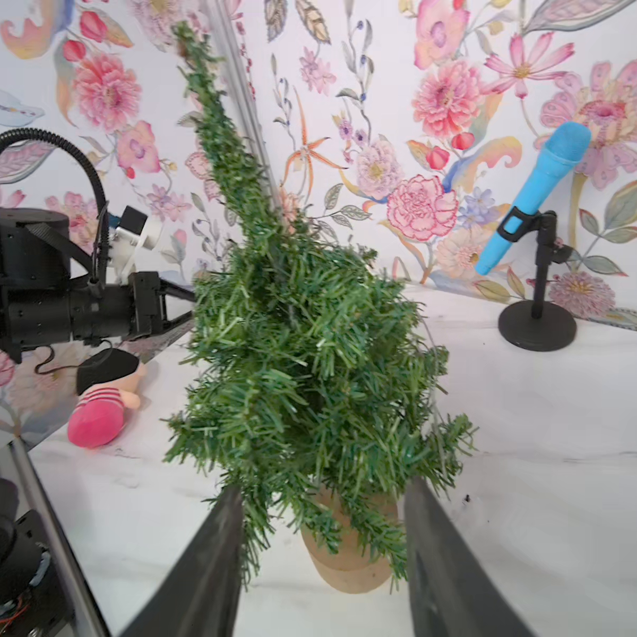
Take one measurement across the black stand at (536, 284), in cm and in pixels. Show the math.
Physical size ≈ 19.3 cm
Edges: (536, 214), (537, 351)
Apparent size = sqrt((537 - 536)^2 + (351 - 214)^2) = 137 px
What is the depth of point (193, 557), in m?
0.069
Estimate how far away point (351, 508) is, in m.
0.267
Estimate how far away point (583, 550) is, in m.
0.350
